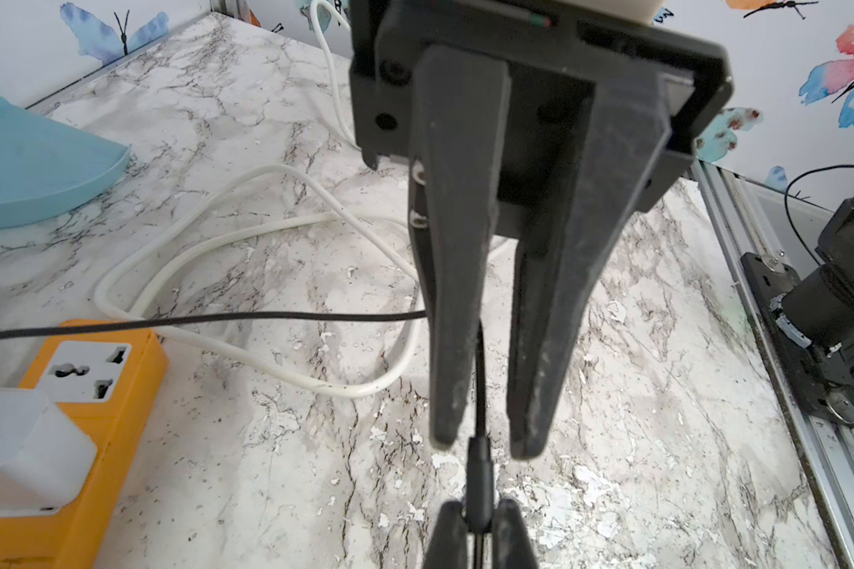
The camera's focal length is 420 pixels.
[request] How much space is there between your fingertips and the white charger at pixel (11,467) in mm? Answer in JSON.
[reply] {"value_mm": 184}
